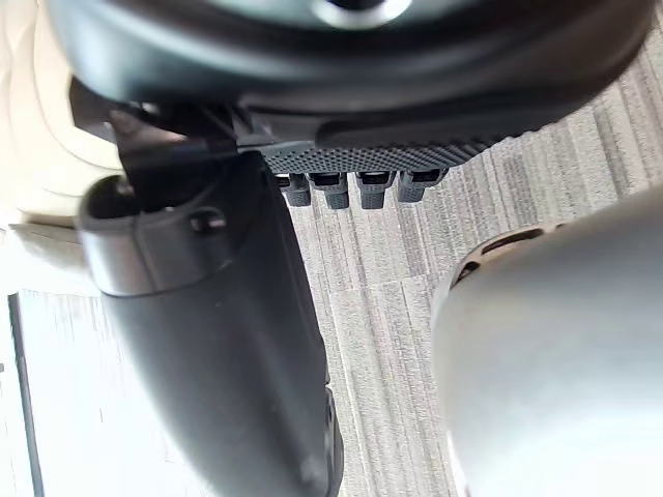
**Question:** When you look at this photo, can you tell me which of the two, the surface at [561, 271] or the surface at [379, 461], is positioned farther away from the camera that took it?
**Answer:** the surface at [379, 461]

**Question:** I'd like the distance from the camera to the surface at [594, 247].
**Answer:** 0.074 meters

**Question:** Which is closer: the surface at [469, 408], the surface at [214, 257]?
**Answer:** the surface at [214, 257]

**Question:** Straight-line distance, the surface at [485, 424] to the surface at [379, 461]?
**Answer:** 0.737 meters

